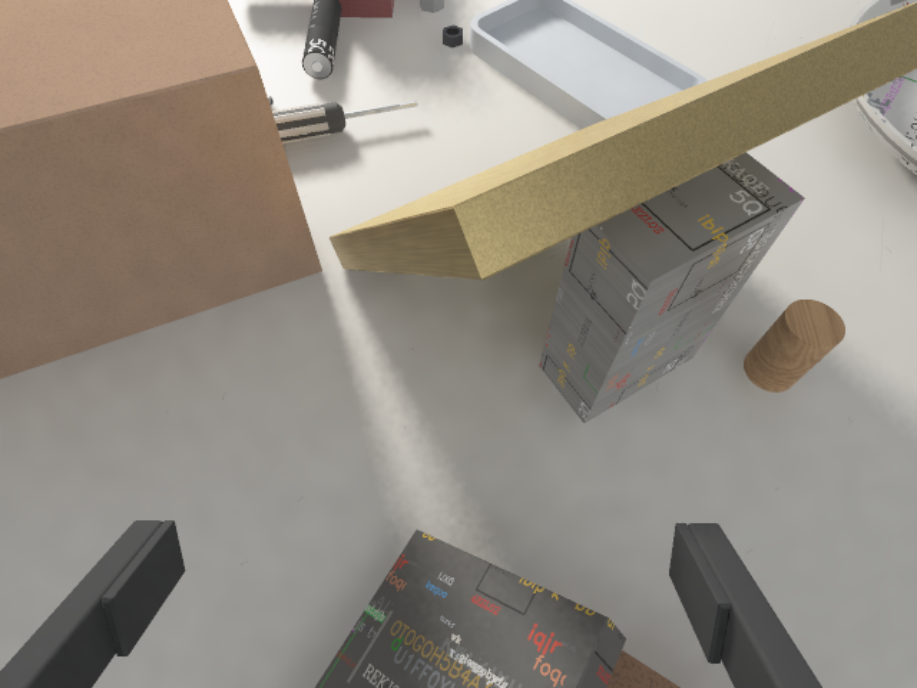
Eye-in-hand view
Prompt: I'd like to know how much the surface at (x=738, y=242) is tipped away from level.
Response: about 89 degrees

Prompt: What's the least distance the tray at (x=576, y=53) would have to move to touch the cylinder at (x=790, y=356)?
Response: about 5.1 in

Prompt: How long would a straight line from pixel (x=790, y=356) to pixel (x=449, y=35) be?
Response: about 11.1 in

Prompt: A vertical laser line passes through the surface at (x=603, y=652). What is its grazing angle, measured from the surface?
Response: about 36 degrees

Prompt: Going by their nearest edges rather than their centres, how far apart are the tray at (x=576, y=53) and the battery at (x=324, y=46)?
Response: about 3.3 in

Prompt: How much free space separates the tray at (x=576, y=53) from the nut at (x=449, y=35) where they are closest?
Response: about 0.2 in

